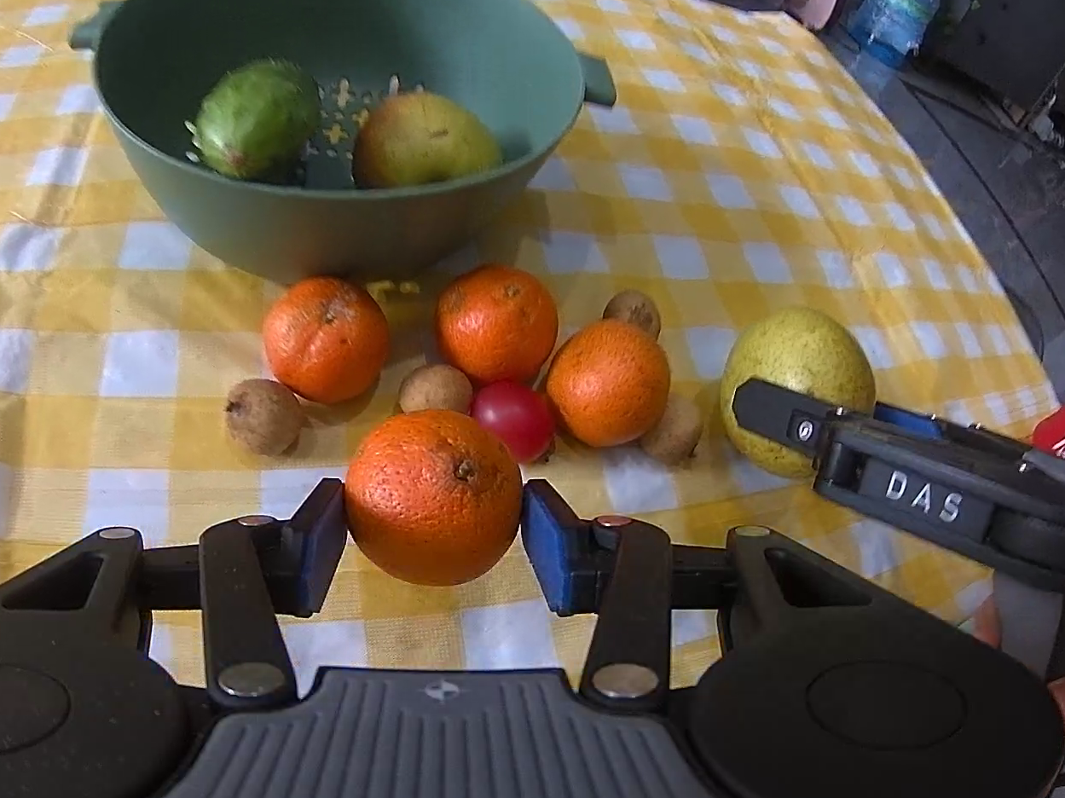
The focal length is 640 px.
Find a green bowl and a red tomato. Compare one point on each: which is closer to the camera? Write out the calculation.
Green bowl: at (335, 218), depth ~ 18.3 cm
Red tomato: at (513, 419), depth ~ 21.2 cm
Comparison: 18.3 < 21.2
Closer to the camera: green bowl
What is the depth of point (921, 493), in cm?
12.9
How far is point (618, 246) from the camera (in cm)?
29.7
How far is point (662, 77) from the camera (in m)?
0.40
